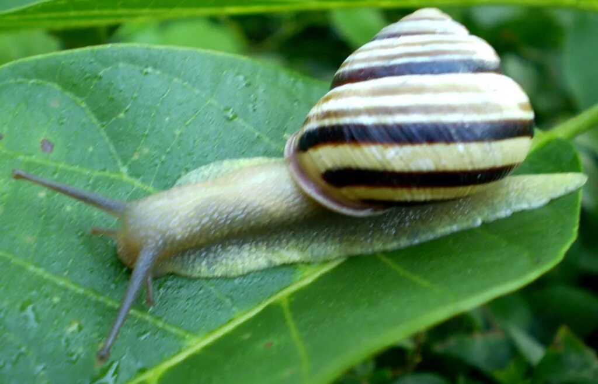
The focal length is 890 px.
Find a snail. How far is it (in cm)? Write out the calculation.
Position in the image: (347, 168)
Opposite edges: (121, 259), (527, 100)
Apparent size = √((527 - 121)² + (259 - 100)²) = 436 px
True size ≈ 3.9 cm
Depth = focal length · true size / apparent size = 890 · 3.9 / 436 = 8.0 cm
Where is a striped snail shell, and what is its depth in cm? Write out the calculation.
Position in the image: (413, 121)
Opposite edges: (292, 172), (511, 80)
Apparent size = √((511 - 292)² + (172 - 80)²) = 238 px
True size ≈ 2.1 cm
Depth = focal length · true size / apparent size = 890 · 2.1 / 238 = 7.9 cm
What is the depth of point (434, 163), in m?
0.077
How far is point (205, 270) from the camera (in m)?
0.078
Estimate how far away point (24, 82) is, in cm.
7.7
